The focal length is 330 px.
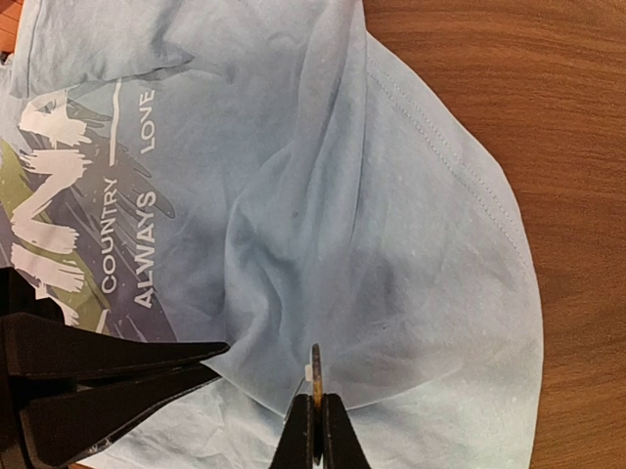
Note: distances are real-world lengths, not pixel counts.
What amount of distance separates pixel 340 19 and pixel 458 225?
0.11 metres

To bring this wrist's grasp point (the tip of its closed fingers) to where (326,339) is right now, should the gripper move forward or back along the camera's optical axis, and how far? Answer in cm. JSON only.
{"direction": "forward", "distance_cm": 5.1}

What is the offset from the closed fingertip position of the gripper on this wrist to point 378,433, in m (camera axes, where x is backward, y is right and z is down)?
(-0.046, 0.027, 0.042)

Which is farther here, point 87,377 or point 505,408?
point 505,408

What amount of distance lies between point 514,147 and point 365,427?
0.16 metres

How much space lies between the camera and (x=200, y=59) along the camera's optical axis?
175 millimetres

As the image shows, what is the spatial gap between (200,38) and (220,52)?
1.4 centimetres

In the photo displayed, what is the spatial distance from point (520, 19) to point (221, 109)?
0.19 m

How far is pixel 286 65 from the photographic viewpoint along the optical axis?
0.501ft

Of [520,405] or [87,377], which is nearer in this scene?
[87,377]

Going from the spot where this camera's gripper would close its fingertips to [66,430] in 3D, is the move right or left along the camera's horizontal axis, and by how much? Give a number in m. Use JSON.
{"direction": "left", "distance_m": 0.073}

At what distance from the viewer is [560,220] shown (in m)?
0.14

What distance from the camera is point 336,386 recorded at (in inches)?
5.50

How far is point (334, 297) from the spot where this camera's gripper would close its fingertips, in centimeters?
5.9

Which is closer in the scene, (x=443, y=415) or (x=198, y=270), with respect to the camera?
(x=443, y=415)

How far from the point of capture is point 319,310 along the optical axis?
0.472ft

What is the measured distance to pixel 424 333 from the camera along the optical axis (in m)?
0.14

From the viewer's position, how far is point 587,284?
5.12 inches

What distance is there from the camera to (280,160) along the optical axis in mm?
153

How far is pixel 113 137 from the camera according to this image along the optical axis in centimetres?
18.5

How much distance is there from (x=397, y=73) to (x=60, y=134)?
0.815ft

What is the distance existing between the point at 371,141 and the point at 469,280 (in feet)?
0.26

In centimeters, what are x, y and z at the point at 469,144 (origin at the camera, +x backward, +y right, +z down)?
(-14.3, 7.3, -4.2)

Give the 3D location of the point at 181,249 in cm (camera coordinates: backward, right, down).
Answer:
(-16.4, -7.1, 0.9)

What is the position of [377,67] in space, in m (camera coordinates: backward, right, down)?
(-0.157, 0.031, -0.086)
